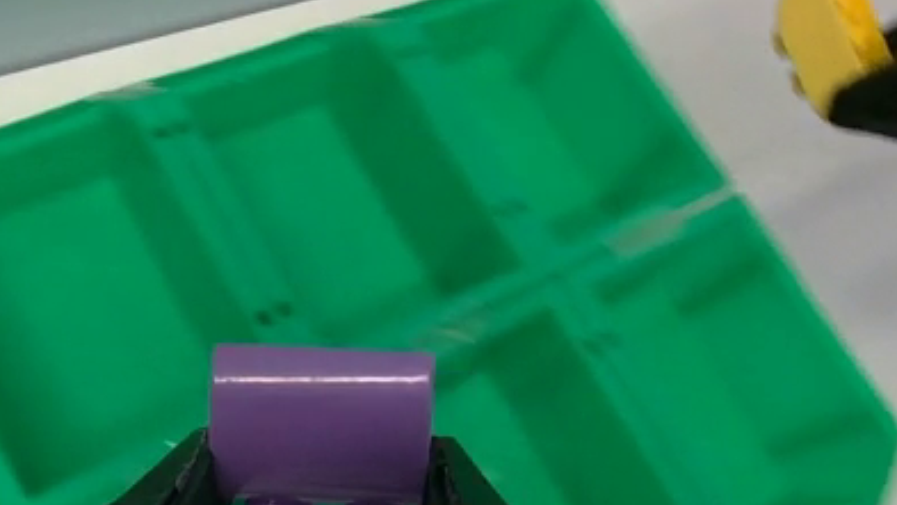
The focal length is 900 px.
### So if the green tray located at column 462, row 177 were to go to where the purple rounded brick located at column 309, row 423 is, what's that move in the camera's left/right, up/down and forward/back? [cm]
left 5.3 centimeters, down 8.6 centimeters, back 27.3 centimeters

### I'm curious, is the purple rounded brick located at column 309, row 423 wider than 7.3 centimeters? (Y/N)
N

